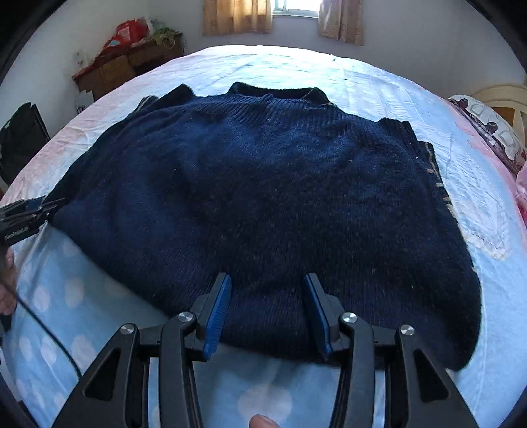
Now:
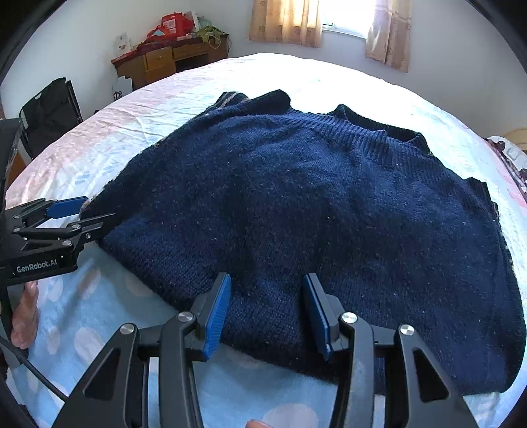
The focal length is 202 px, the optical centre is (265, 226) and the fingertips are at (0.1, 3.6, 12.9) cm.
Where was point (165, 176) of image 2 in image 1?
[101, 174]
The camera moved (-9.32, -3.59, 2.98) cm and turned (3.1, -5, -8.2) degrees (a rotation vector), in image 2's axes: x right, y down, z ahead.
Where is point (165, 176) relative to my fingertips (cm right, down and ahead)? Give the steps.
In image 1: (101, 174)
Lens distortion: too large to triangulate
Estimated depth ≈ 15.3 cm
Right of the camera ≈ -8.5 cm
Down from the camera ≈ -4.2 cm
Offset = (right, down, depth) - fingertips = (-8.5, -4.2, 15.3) - (0.1, 3.6, 12.9) = (-8.6, -7.8, 2.4) cm
Between the fingers? no
